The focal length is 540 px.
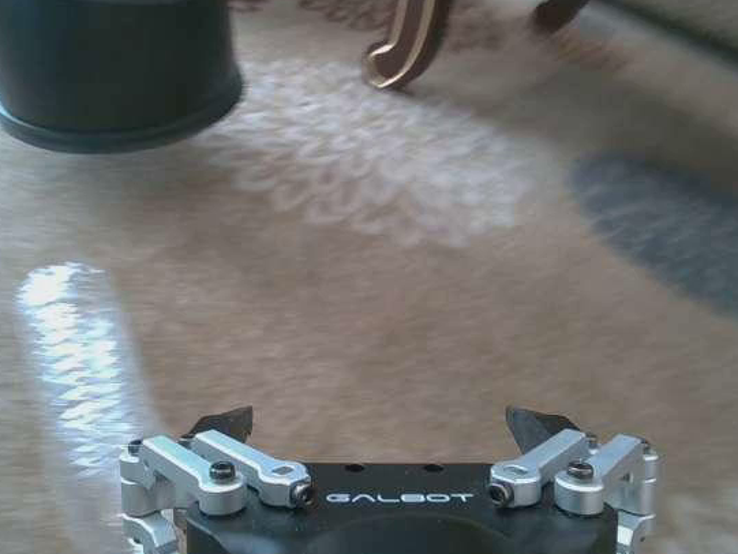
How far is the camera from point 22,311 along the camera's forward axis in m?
0.387

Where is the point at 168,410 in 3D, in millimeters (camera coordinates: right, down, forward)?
(-138, 92, 360)

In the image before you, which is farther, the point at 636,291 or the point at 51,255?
the point at 636,291

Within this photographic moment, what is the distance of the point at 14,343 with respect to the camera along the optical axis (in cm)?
36.7

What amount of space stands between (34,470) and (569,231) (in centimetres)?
60.0

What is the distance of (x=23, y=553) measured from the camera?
278mm

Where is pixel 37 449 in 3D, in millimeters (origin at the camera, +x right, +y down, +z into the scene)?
(-205, 107, 319)

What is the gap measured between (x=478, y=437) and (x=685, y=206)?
59.7cm

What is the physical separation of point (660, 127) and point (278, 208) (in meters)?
0.829

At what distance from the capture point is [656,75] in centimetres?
127.8

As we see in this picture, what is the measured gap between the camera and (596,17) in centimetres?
154.2

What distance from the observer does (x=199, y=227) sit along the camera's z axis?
504mm

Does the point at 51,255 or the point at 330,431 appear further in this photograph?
the point at 51,255

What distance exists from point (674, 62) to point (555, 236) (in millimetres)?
1080

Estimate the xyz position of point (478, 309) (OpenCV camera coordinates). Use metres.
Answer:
(0.105, 0.031, 0.519)

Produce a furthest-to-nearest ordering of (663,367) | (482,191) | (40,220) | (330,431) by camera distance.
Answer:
(482,191) > (663,367) > (40,220) > (330,431)

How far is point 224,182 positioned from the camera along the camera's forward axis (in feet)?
1.848

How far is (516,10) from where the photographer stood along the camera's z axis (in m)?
1.389

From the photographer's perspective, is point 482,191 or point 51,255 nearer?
point 51,255

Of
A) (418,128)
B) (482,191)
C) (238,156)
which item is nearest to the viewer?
(238,156)

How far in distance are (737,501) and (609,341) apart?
0.168 metres

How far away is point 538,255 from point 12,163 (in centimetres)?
55.1

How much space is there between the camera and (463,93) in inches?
35.62
